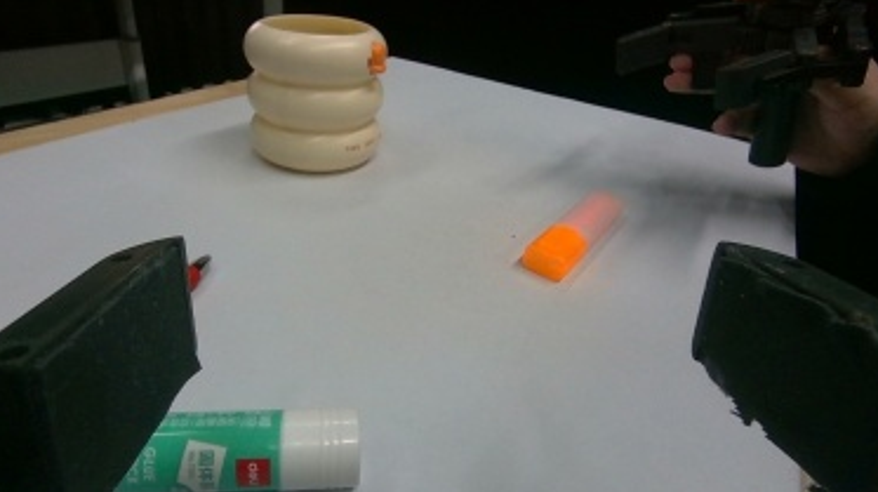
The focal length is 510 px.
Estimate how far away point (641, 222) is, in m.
0.37
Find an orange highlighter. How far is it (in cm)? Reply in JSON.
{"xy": [570, 238], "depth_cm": 30.3}
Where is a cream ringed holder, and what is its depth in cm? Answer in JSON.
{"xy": [314, 90], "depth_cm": 35.4}
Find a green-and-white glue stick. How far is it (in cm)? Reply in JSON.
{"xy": [250, 453], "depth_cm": 15.9}
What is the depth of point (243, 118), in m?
0.48
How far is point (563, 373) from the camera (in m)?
0.23
